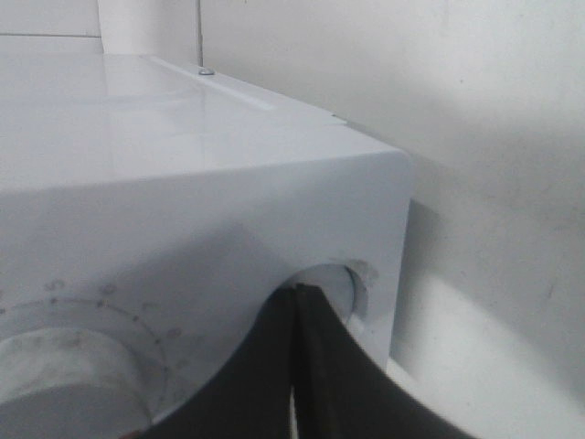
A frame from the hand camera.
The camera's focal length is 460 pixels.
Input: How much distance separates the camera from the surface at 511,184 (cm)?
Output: 10.9
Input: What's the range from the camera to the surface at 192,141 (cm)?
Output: 11.1
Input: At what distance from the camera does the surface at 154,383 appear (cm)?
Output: 10.0
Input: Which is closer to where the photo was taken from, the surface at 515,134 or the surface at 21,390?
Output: surface at 21,390
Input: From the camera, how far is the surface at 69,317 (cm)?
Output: 8.7
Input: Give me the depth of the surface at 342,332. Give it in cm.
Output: 9.2
